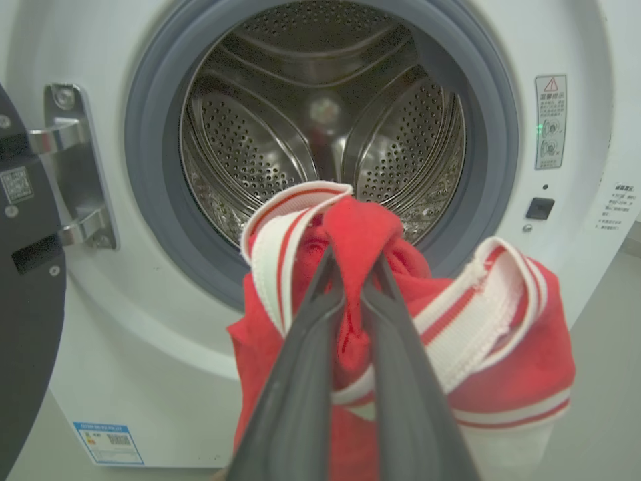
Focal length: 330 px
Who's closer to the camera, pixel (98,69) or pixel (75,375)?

pixel (98,69)

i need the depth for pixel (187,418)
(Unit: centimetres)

44.8

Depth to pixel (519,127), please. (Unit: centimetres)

26.7

